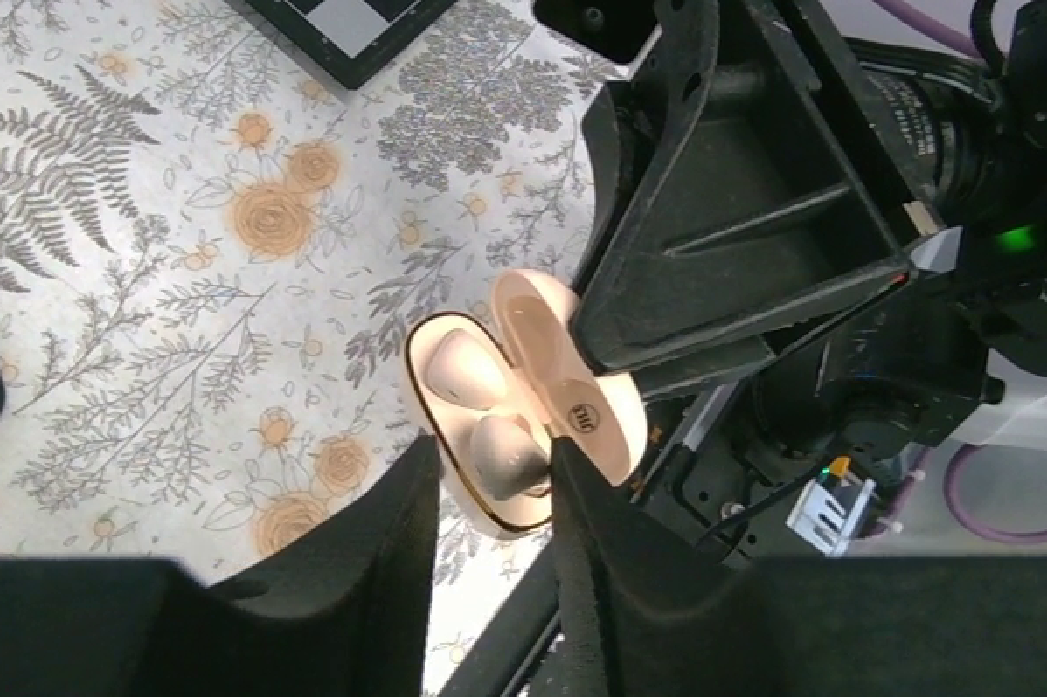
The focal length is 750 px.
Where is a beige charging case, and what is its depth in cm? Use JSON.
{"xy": [518, 381], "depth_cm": 16.9}
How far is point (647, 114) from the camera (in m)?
0.235
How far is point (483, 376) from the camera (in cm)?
16.4
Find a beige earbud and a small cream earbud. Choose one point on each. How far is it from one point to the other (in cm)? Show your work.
Beige earbud: at (513, 465), depth ≈ 16.0 cm
Small cream earbud: at (460, 376), depth ≈ 16.3 cm
Difference in the image plane ≈ 2.2 cm
Depth difference = 16.3 - 16.0 = 0.3 cm
Distance = √(difference in the image plane² + depth difference²) = √(2.2² + 0.3²) = 2.2 cm
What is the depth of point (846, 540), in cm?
48.3
